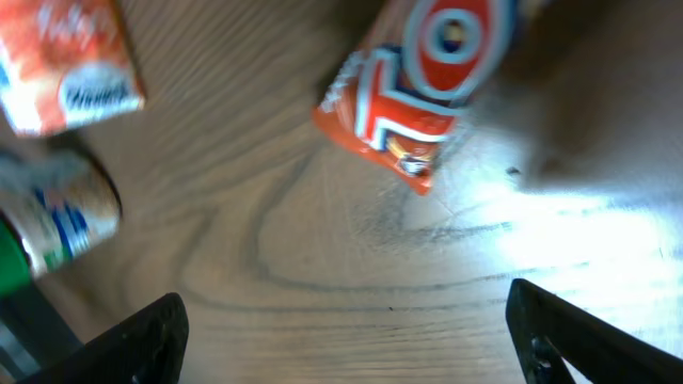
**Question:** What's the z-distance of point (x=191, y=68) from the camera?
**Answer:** Approximately 164 millimeters

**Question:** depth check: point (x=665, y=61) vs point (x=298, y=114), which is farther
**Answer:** Point (x=298, y=114)

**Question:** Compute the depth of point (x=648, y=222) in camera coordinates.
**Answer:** Approximately 105 millimeters

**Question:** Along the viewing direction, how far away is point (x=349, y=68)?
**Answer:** Approximately 112 millimeters

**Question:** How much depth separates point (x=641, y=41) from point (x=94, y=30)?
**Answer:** Approximately 70 millimeters

